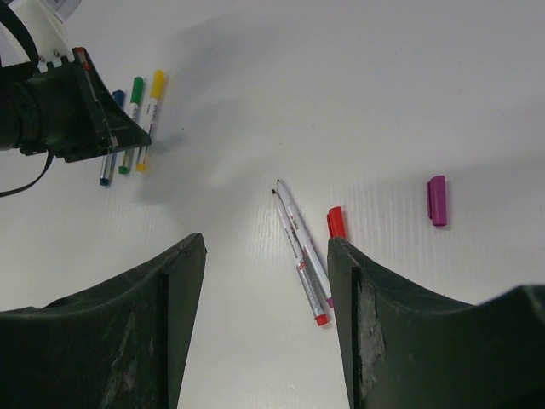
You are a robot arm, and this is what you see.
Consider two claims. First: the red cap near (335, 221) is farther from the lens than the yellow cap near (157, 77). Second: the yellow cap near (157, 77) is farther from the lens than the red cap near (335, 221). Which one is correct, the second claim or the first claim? The second claim
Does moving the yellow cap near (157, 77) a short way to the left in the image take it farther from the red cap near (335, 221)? Yes
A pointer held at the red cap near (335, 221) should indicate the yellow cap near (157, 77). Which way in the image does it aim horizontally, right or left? Left
